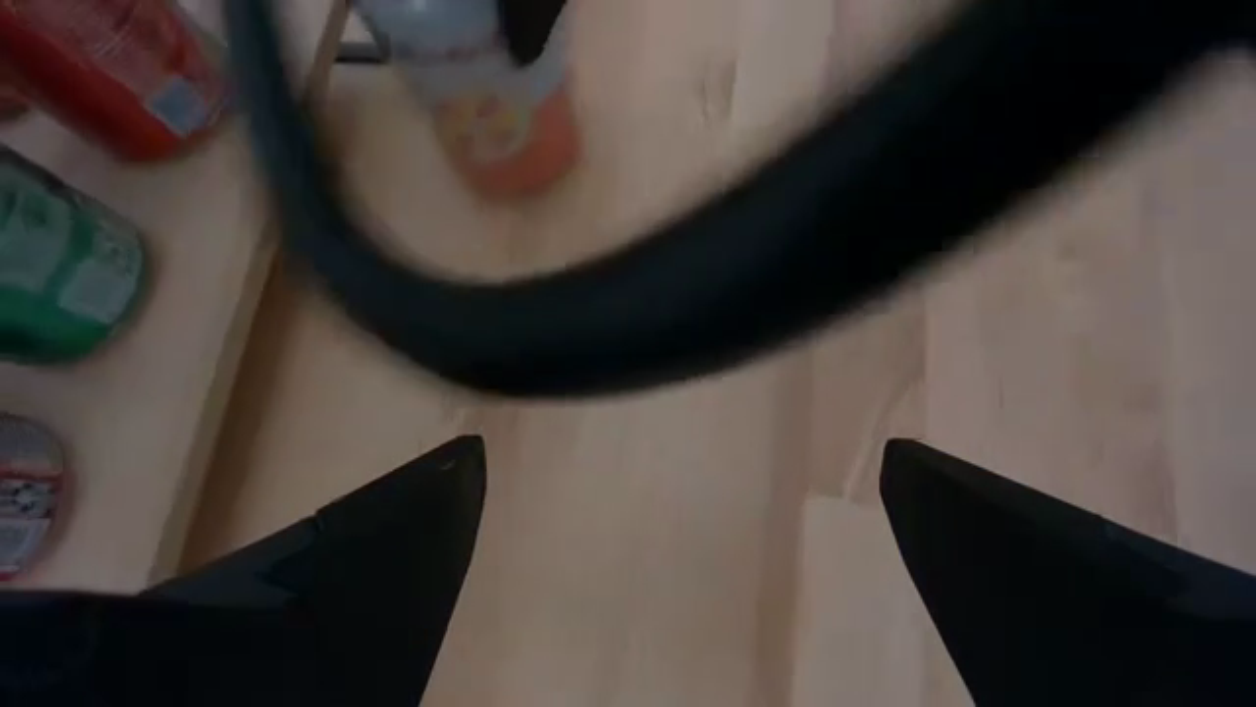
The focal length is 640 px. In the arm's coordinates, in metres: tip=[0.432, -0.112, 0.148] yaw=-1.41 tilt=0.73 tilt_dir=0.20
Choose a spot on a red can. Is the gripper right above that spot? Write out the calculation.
Red can: pixel (106, 59)
Where the gripper would land: (676, 548)
Error right in the picture: about -0.187 m
Error up in the picture: about 0.148 m
Picture right, in the arm's axes = (cos(yaw), sin(yaw)) = (cos(-1.41), sin(-1.41)) = (0.160, -0.987)
Picture up, in the arm's axes = (-sin(yaw), cos(yaw)) = (0.987, 0.160)
Move = error right * picture right + error up * picture up = -0.187 * (0.160, -0.987) + 0.148 * (0.987, 0.160) = (0.116, 0.208) m
New position = tip + move = (0.432, -0.112) + (0.116, 0.208) = (0.548, 0.096) m
Length of the move = sqrt(0.116^2 + 0.208^2) = 0.238 m
Lined up (within 0.02 m)? 0.238 >= 0.02, so no
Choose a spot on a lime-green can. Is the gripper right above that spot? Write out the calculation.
Lime-green can: pixel (71, 246)
Where the gripper would land: (676, 548)
Error right in the picture: about -0.196 m
Error up in the picture: about 0.089 m
Picture right, in the arm's axes = (cos(yaw), sin(yaw)) = (cos(-1.41), sin(-1.41)) = (0.160, -0.987)
Picture up, in the arm's axes = (-sin(yaw), cos(yaw)) = (0.987, 0.160)
Move = error right * picture right + error up * picture up = -0.196 * (0.160, -0.987) + 0.089 * (0.987, 0.160) = (0.056, 0.208) m
New position = tip + move = (0.432, -0.112) + (0.056, 0.208) = (0.488, 0.096) m
Length of the move = sqrt(0.056^2 + 0.208^2) = 0.215 m
Lined up (within 0.02 m)? 0.215 >= 0.02, so no
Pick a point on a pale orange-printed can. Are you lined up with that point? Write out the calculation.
Pale orange-printed can: pixel (499, 99)
Where the gripper would land: (676, 548)
Error right in the picture: about -0.062 m
Error up in the picture: about 0.153 m
Picture right, in the arm's axes = (cos(yaw), sin(yaw)) = (cos(-1.41), sin(-1.41)) = (0.160, -0.987)
Picture up, in the arm's axes = (-sin(yaw), cos(yaw)) = (0.987, 0.160)
Move = error right * picture right + error up * picture up = -0.062 * (0.160, -0.987) + 0.153 * (0.987, 0.160) = (0.141, 0.086) m
New position = tip + move = (0.432, -0.112) + (0.141, 0.086) = (0.573, -0.026) m
Length of the move = sqrt(0.141^2 + 0.086^2) = 0.165 m
Lined up (within 0.02 m)? 0.165 >= 0.02, so no
